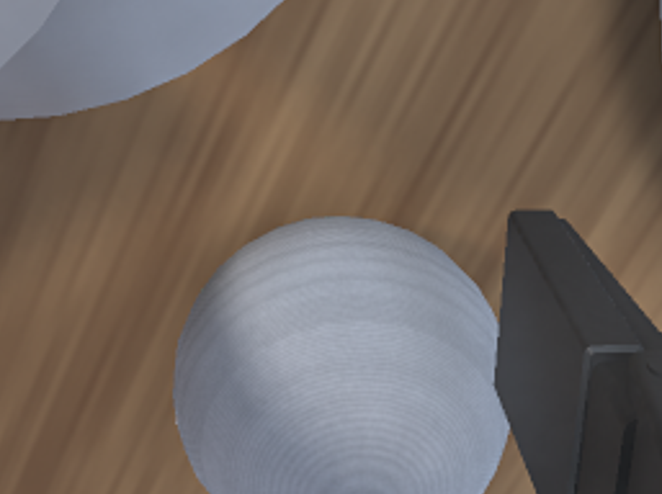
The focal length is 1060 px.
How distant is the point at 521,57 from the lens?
7.43 inches

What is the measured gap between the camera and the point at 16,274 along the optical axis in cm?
20.1

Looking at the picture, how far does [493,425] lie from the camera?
0.556 feet

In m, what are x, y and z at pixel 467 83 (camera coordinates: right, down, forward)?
(0.024, -0.029, 0.190)

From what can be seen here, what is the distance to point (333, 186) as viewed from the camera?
0.198m

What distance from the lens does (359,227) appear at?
175 mm

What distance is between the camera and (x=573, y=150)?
199 mm

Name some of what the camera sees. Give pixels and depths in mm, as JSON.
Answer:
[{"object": "ball", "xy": [341, 374], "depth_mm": 157}]

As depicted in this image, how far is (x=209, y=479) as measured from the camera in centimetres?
17.1

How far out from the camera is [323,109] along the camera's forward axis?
0.190m

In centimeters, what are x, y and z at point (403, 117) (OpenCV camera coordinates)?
(1.3, -2.4, 19.2)
